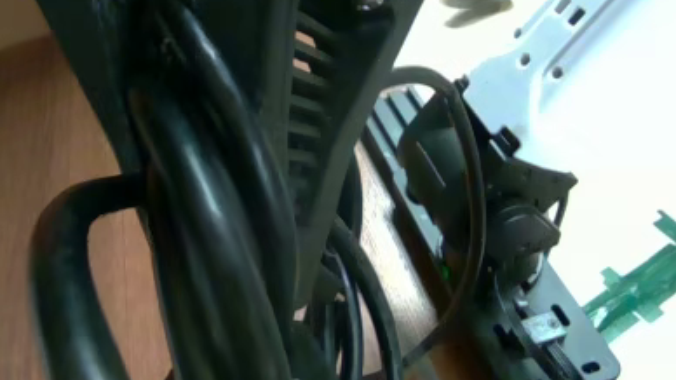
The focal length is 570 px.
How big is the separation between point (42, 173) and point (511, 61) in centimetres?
49.7

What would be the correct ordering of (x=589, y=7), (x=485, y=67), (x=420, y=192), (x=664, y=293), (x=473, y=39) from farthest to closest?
(x=473, y=39) > (x=664, y=293) > (x=420, y=192) > (x=485, y=67) > (x=589, y=7)

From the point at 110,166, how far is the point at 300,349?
542 mm

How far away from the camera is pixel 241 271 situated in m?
0.074

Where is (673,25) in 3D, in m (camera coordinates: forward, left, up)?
(0.270, -0.150, 0.075)

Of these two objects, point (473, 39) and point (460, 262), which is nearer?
point (460, 262)

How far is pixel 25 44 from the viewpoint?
2.442 feet

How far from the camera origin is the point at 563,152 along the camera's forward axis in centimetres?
30.5

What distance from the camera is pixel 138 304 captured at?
0.465 meters

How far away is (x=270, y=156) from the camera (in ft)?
0.272

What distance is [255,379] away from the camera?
2.72 inches

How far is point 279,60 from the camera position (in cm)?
8.7

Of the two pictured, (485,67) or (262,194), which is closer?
(262,194)

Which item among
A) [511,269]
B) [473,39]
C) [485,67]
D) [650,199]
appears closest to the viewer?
[485,67]

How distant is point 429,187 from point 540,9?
0.108 m

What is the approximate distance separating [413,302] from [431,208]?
0.135 meters

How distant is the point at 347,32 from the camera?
115mm

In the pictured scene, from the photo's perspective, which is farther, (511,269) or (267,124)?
(511,269)

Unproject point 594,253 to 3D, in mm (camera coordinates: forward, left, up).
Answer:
(1446, -606, -148)

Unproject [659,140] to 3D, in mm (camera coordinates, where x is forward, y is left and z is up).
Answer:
(1621, -854, 137)

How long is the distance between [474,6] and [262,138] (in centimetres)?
200.2

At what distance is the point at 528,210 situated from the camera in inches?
12.61

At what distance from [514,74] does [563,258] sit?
125.4 cm
